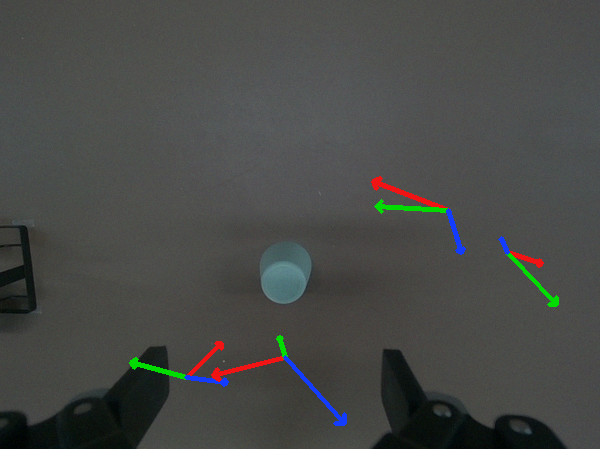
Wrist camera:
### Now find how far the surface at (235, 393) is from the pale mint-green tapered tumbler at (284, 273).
0.254 metres

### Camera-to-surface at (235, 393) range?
0.570 metres

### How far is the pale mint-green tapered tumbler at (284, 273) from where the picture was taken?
0.449 metres

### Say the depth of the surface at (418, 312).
0.552 metres

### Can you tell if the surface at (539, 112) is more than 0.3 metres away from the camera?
yes

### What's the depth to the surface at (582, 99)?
0.504 metres

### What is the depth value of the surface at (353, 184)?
0.520 metres

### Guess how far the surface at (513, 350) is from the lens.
0.563 metres

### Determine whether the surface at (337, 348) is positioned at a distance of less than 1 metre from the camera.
yes

